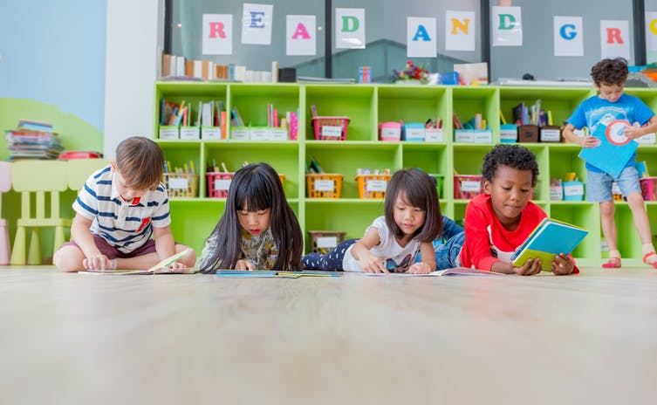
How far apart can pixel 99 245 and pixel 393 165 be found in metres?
2.13

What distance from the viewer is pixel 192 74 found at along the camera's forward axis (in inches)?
133

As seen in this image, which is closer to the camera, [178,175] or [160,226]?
[160,226]

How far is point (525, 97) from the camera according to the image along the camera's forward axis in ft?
11.5

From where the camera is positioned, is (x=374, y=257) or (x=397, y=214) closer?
(x=374, y=257)

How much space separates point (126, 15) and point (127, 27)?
8cm

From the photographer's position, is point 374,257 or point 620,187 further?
point 620,187

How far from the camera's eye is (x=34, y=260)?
118 inches

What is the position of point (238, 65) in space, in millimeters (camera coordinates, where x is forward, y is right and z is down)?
(3551, -597, -913)

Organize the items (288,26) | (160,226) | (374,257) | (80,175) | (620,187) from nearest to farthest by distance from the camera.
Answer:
(374,257) → (160,226) → (620,187) → (80,175) → (288,26)

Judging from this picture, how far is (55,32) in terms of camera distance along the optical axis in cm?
348

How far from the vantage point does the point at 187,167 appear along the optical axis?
129 inches

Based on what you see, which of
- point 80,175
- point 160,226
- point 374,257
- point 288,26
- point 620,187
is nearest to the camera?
point 374,257

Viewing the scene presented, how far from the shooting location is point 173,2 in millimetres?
3605

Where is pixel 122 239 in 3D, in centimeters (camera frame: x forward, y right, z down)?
(177, -68, 12)

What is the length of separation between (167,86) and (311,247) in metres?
1.32

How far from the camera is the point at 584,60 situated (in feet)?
12.0

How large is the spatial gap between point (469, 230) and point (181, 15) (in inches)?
110

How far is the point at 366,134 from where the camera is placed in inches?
141

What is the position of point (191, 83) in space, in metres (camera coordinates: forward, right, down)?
(3.20, -0.82, -0.71)

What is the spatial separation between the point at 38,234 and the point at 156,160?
1.98m

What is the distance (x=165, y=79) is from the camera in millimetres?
3238

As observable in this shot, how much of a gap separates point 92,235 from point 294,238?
622 mm
